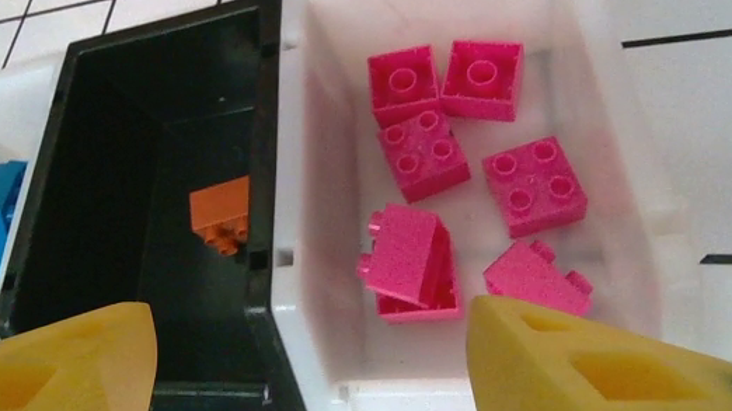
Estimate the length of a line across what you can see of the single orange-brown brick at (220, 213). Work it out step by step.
True size ≈ 3.5 cm
Endpoints: (220, 184), (220, 253)
Size in pixels = 253 − 184 = 69 px
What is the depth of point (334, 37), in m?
0.259
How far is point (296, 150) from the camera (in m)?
0.204
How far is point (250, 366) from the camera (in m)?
0.251
